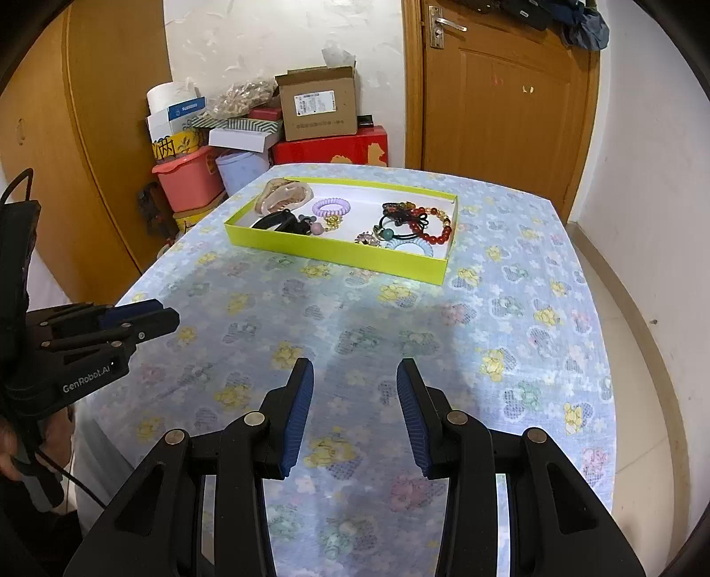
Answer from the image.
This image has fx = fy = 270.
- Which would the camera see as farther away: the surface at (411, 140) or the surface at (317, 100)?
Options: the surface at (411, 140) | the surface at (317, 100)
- the surface at (411, 140)
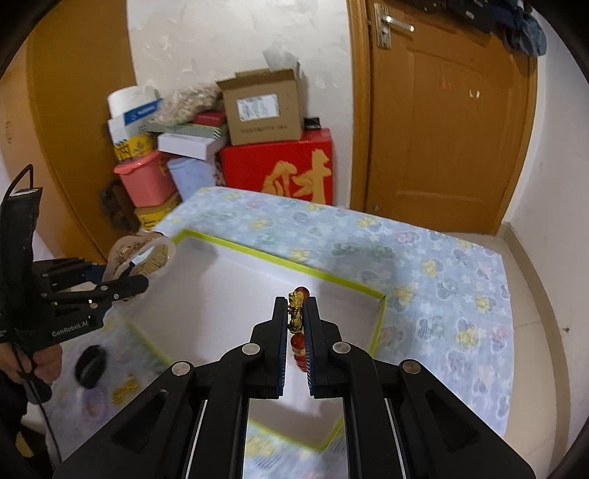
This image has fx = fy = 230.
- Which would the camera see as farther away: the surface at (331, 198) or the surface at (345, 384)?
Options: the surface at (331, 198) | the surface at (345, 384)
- the surface at (331, 198)
